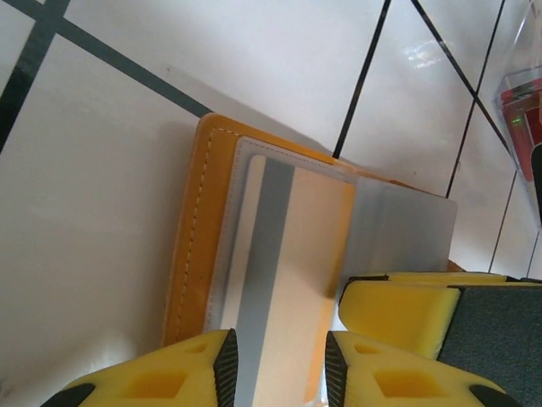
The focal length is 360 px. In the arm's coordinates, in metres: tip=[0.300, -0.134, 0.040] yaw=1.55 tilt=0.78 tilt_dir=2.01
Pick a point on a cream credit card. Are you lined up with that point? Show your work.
Cream credit card: at (292, 261)
Where the gripper would land, going straight down: (243, 325)
Error right in the image: about 0.020 m
Error up in the image: about 0.016 m
Image right, in the arm's axes = (cos(yaw), sin(yaw)) = (cos(1.55), sin(1.55)) = (0.021, 1.000)
Image up, in the arm's axes = (-sin(yaw), cos(yaw)) = (-1.000, 0.021)
Move = error right * image right + error up * image up = 0.020 * (0.021, 1.000) + 0.016 * (-1.000, 0.021) = (-0.016, 0.020) m
Goal = tip + move = (0.300, -0.134) + (-0.016, 0.020) = (0.284, -0.114) m
Length of the move = sqrt((-0.016)^2 + 0.020^2) = 0.026 m
Lined up (within 0.02 m)? 0.026 >= 0.02, so no
